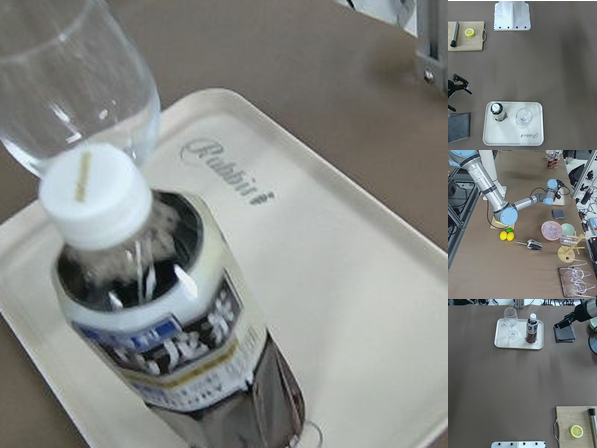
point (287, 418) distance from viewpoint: 340 mm.
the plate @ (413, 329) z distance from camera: 385 mm.
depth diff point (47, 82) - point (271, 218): -166 mm.
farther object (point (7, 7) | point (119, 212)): Point (7, 7).
